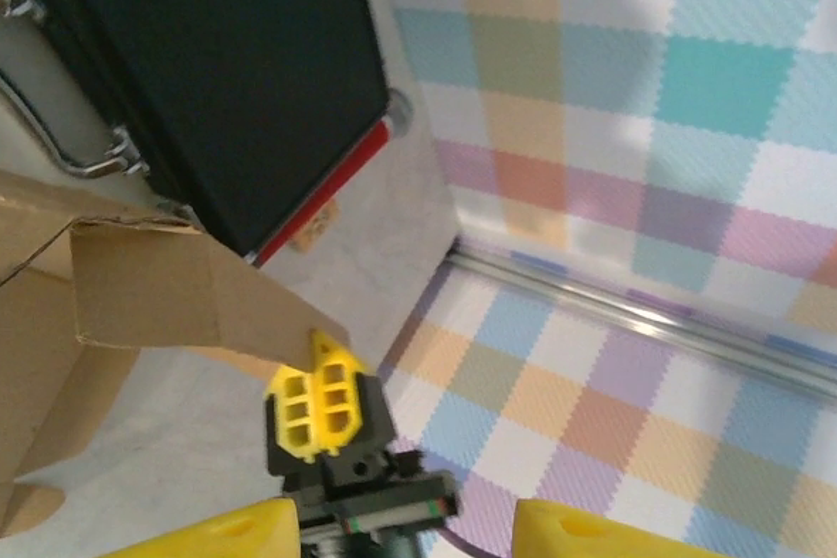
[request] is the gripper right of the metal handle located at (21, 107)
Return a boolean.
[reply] true
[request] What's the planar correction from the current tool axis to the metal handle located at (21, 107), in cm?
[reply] left 20.1 and up 4.4
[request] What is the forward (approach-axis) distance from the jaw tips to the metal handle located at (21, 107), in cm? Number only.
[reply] 24.2
